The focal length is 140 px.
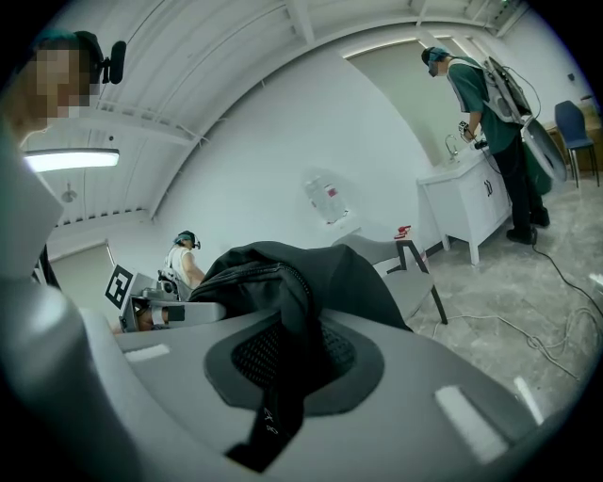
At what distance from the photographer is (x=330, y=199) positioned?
3.777 ft

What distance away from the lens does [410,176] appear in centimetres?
111.9

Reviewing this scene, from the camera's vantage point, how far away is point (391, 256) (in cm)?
83.6

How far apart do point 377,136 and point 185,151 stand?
239.1 centimetres

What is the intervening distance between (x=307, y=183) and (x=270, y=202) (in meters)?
0.545

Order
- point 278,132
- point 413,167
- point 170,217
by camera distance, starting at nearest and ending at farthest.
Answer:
point 413,167 → point 278,132 → point 170,217

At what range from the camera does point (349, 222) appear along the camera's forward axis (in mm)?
1114

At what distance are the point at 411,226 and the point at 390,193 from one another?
0.377 meters

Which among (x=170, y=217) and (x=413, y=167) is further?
(x=170, y=217)

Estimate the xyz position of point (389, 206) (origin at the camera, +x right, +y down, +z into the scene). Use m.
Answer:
(0.873, -0.316, 1.243)

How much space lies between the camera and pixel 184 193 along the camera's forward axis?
74.29 inches

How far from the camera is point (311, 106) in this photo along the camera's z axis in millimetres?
1180

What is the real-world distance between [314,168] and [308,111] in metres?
0.713

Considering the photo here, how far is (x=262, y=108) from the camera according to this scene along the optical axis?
130.2cm

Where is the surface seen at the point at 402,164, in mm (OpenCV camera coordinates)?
(992, -723, 1111)

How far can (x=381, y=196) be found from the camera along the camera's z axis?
1.243 m

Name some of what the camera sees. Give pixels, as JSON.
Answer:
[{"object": "chair", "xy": [398, 271]}]

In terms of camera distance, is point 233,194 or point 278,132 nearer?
point 278,132
